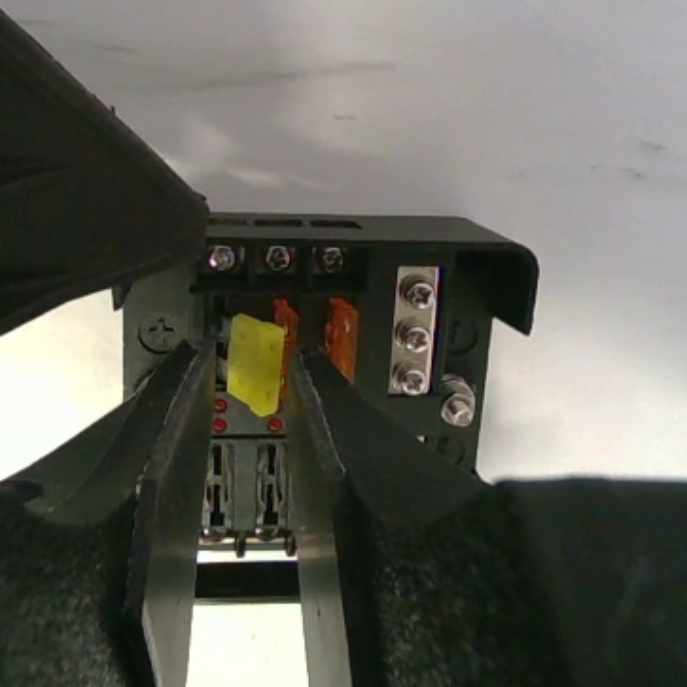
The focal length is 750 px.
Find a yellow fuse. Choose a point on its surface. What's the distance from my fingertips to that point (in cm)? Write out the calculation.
Where the fingertips would meet: at (234, 358), depth ≈ 14.9 cm
Yellow fuse: at (254, 347), depth ≈ 15.7 cm
Forward = object depth - fingertip depth = 15.7 - 14.9 = 0.8 cm
Right of the fingertips ≈ 0.4 cm
Down from the fingertips ≈ -0.1 cm
Distance = sqrt(forward^2 + right^2 + down^2) = sqrt(0.8^2 + 0.4^2 + (-0.1)^2) = 0.9 cm
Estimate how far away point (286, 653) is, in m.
0.213
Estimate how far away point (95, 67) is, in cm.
17.0
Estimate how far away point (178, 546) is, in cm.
9.2
